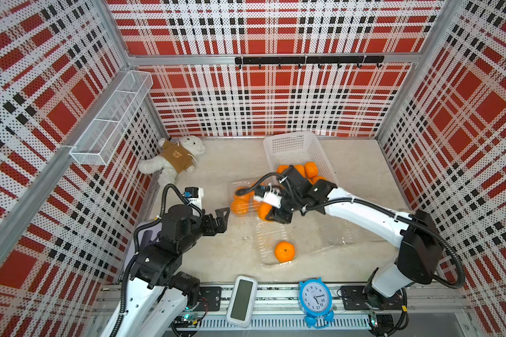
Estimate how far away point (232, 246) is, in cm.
87.4
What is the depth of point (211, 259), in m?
0.842
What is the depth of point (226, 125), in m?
1.235
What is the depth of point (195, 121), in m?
1.204
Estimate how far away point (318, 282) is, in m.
0.756
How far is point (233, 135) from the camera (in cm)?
129.0
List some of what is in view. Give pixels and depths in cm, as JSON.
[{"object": "white digital timer", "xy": [243, 295], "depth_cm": 71.9}, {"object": "white teddy bear", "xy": [174, 157], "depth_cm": 105.2}, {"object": "blue alarm clock", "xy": [315, 296], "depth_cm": 72.7}]
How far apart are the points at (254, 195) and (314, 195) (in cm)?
20.7
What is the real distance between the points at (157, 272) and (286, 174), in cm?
37.9
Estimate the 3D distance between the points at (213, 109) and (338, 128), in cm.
68.4
